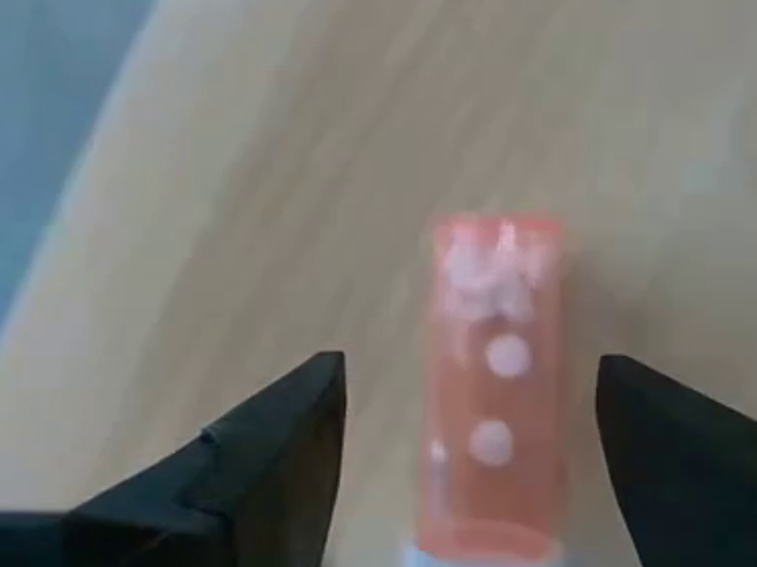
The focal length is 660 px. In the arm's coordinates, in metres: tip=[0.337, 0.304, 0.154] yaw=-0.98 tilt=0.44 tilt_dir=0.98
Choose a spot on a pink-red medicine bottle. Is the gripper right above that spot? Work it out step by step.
Pink-red medicine bottle: at (491, 409)
Going straight down, the gripper lands at: (488, 381)
Offset right in the image: about 0.001 m
Offset up in the image: about -0.006 m
Image right, in the arm's axes = (cos(yaw), sin(yaw)) = (cos(-0.98), sin(-0.98)) = (0.557, -0.830)
Image up, in the arm's axes = (-sin(yaw), cos(yaw)) = (0.830, 0.557)
Move = offset right * image right + offset up * image up = 0.001 * (0.557, -0.830) + (-0.006) * (0.830, 0.557) = (-0.004, -0.004) m
Target = tip + move = (0.337, 0.304) + (-0.004, -0.004) = (0.333, 0.300) m
Distance to move = sqrt((-0.004)^2 + (-0.004)^2) = 0.006 m
Lined up (within 0.02 m)? 0.006 < 0.02, so yes
